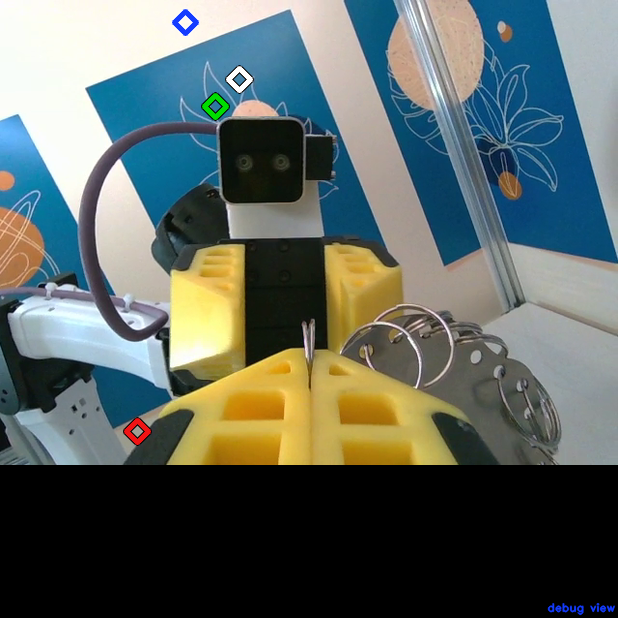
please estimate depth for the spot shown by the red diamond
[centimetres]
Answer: About 76.4 centimeters.
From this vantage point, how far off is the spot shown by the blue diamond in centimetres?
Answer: About 70.2 centimeters.
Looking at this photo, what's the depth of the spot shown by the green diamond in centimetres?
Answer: About 72.7 centimeters.
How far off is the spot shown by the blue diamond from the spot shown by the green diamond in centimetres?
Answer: About 15.8 centimeters.
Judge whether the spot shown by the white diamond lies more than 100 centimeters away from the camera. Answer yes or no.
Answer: No.
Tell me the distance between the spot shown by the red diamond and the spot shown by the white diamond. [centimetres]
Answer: About 73.0 centimeters.
